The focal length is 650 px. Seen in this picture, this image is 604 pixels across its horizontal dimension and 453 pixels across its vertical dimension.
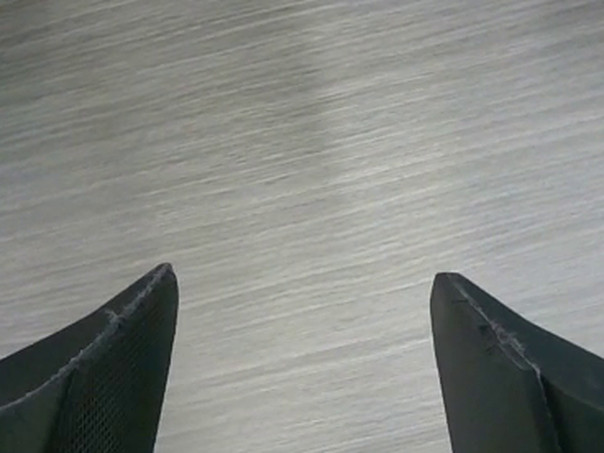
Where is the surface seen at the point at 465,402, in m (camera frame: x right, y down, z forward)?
(0.030, 0.033, 0.120)

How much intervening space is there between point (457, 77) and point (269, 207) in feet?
0.410

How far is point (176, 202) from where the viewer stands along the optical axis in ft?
1.187

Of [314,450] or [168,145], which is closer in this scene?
[168,145]

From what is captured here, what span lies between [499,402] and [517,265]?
0.937 ft

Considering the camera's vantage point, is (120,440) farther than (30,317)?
No

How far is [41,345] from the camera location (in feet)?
0.334

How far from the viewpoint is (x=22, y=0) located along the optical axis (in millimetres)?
340

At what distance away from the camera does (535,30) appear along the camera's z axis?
0.340 meters

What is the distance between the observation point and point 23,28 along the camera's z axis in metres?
0.343

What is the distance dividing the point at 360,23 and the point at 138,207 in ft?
0.518

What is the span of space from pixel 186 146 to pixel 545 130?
0.199 metres

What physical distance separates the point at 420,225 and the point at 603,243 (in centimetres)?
10.6

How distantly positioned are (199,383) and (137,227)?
99 millimetres

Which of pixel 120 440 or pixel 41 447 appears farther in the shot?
pixel 120 440

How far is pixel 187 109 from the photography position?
351 millimetres

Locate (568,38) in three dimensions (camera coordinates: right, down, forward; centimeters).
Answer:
(14.5, -10.2, 34.1)

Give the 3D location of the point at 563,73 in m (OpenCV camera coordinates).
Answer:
(0.144, -0.084, 0.345)

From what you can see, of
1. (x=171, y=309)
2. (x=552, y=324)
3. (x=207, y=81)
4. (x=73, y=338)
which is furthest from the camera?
(x=552, y=324)

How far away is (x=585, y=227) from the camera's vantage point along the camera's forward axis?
1.189 feet

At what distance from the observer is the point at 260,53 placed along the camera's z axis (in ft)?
1.130

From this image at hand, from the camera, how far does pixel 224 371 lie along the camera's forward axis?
38.2cm

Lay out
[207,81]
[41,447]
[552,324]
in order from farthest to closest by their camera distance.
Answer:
1. [552,324]
2. [207,81]
3. [41,447]
